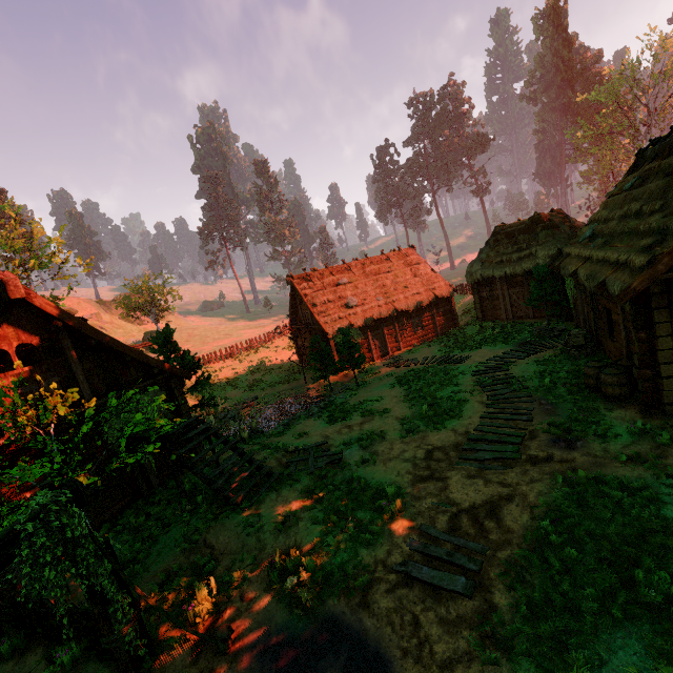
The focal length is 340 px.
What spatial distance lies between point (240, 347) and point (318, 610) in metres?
34.9

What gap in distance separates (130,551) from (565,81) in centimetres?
8947

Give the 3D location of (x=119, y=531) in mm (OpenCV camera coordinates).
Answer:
(-6463, 5806, 10016)

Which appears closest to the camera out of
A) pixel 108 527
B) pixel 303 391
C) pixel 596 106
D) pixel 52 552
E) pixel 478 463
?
pixel 52 552

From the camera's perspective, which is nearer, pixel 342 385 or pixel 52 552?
pixel 52 552

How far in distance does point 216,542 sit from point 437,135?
254 ft

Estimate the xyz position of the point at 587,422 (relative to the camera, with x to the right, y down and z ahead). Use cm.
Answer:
(714, 244, 959)

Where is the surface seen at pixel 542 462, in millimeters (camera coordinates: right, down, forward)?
(5155, 3151, 8438)

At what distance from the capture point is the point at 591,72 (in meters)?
57.9

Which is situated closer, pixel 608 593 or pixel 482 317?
pixel 608 593

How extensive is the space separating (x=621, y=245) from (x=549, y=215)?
12.7 m

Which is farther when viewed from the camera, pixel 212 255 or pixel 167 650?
pixel 212 255

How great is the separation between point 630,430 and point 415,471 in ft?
18.5

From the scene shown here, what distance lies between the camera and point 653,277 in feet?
27.7

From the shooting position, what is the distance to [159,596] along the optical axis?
23.6ft

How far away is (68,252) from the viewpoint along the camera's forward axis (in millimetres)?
23406

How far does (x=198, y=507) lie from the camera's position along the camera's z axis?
385 inches

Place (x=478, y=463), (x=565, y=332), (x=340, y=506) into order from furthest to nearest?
(x=565, y=332)
(x=478, y=463)
(x=340, y=506)

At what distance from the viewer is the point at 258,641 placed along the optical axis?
5.79m

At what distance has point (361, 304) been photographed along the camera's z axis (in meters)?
25.9

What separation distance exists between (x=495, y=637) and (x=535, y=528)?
87.6 inches

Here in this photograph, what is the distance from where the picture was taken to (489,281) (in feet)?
78.6

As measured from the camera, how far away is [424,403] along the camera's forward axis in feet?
44.3
